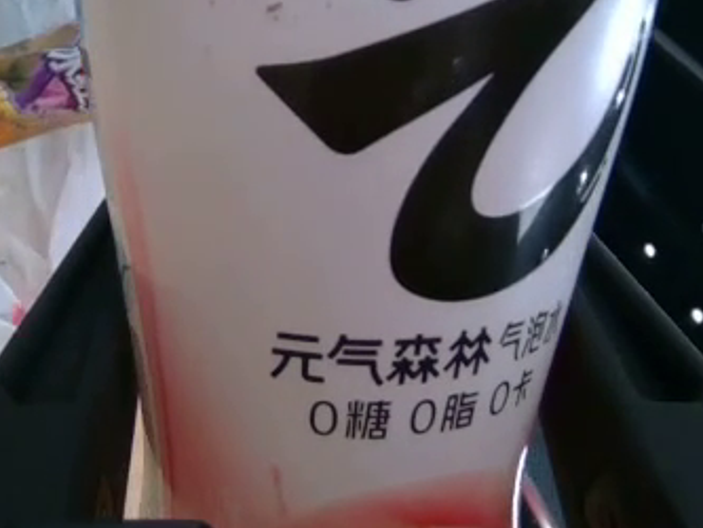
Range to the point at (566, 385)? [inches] 4 in
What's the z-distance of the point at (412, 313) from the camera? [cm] 8 cm
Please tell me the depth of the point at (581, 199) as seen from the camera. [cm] 8 cm
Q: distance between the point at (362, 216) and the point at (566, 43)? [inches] 1 in
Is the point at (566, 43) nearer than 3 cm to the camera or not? no
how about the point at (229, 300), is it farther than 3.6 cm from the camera yes
